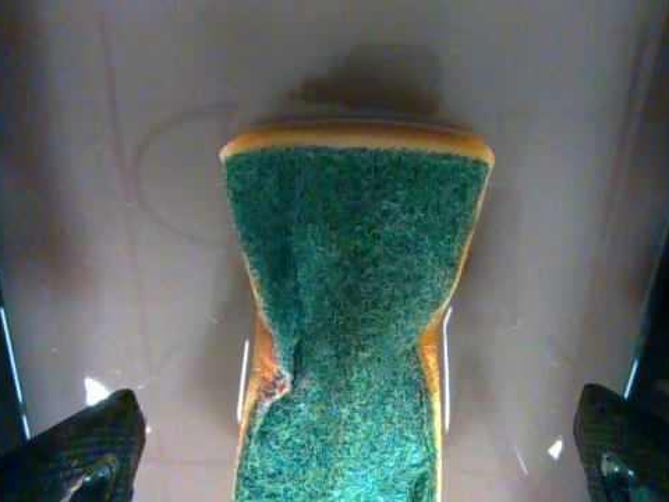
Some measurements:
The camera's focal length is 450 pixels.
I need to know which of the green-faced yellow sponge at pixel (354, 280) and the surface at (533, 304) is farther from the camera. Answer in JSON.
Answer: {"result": "surface at (533, 304)"}
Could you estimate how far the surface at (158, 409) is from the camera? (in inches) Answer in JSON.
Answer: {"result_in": 5.4}
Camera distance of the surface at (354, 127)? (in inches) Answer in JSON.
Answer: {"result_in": 4.0}
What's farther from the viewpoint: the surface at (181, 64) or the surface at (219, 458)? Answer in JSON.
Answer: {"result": "surface at (219, 458)"}
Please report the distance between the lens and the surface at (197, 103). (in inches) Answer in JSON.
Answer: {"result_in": 4.3}
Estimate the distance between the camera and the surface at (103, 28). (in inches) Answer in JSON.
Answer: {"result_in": 4.1}
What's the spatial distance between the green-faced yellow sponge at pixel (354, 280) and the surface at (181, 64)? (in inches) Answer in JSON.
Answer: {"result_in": 2.5}
